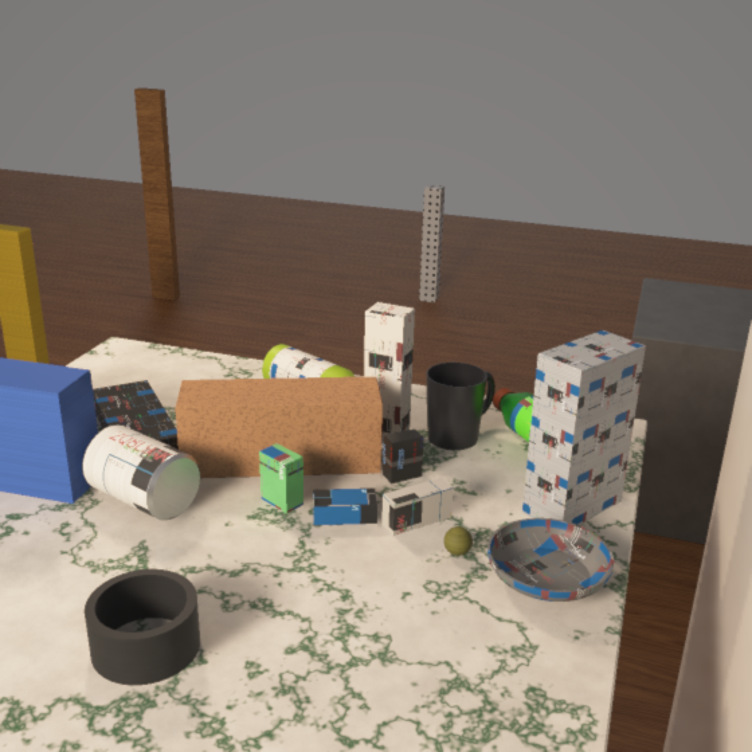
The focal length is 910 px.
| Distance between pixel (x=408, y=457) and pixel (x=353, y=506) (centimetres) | 11.0 |
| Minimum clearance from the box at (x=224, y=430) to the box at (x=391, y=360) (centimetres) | 1.4 |
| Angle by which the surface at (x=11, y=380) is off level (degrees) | 2 |
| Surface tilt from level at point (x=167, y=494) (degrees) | 90 |
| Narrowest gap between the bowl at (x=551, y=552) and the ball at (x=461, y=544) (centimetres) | 2.1 |
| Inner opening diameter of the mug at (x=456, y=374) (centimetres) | 7.1 |
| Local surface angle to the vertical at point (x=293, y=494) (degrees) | 0 |
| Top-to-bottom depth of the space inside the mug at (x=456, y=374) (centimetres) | 8.3 |
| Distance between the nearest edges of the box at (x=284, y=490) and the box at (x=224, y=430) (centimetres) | 3.1 |
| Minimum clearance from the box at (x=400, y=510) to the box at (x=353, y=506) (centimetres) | 0.6 |
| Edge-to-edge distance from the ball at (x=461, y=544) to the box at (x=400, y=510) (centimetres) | 4.1 |
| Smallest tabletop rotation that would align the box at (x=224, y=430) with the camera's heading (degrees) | 84 |
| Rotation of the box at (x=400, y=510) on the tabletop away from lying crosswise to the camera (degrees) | 30 |
